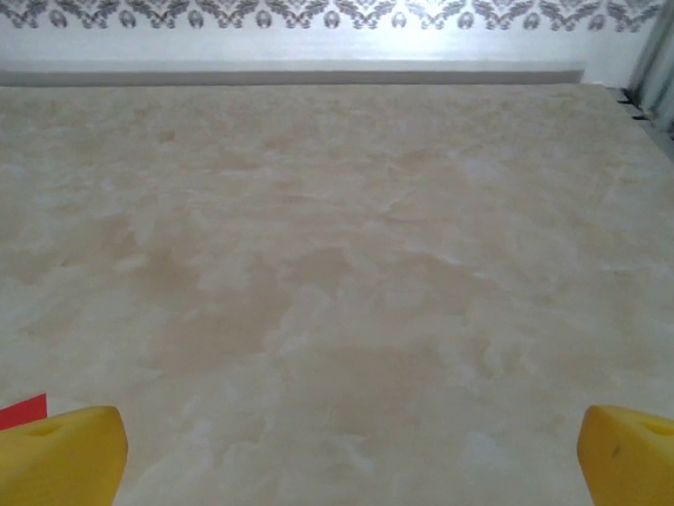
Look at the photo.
> What depth does the camera see the spot at 595,308 at?
[A] 24 centimetres
[B] 34 centimetres
[C] 16 centimetres
[D] 11 centimetres
A
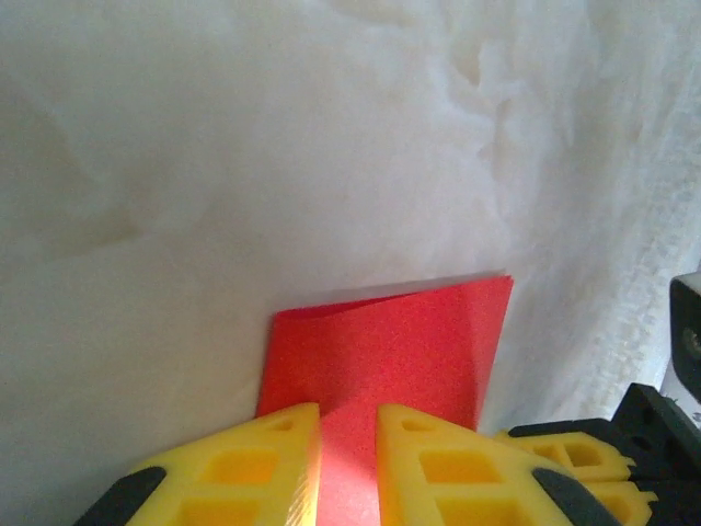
> What depth does the camera see the spot at 136,349 at?
[A] 6 centimetres
[B] 4 centimetres
A
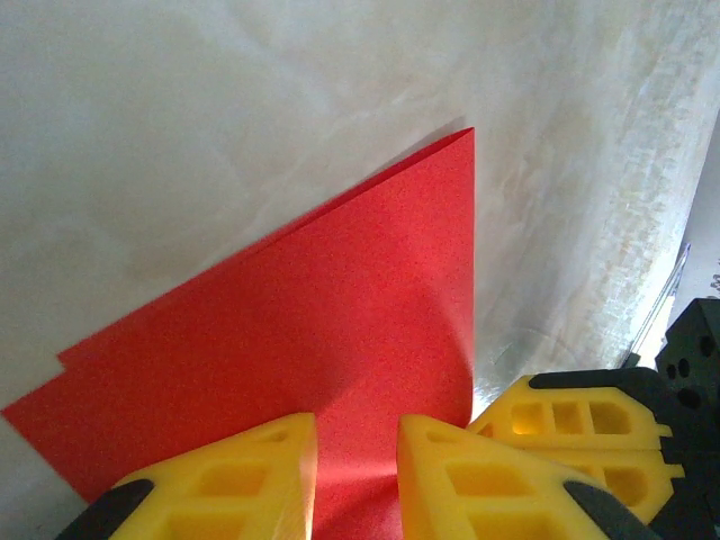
> What depth does the camera see the spot at 289,312 at?
[A] 5 centimetres
[B] 8 centimetres
[C] 3 centimetres
[D] 13 centimetres
B
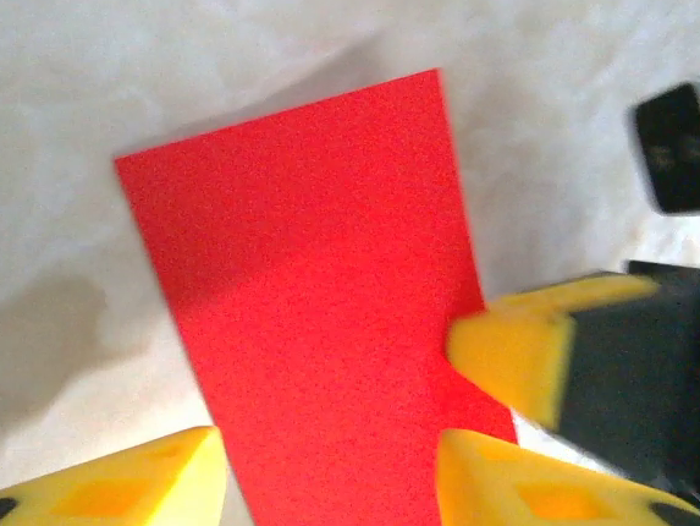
> What depth does the camera see the spot at 660,4 at?
[A] 67 centimetres
[B] 31 centimetres
B
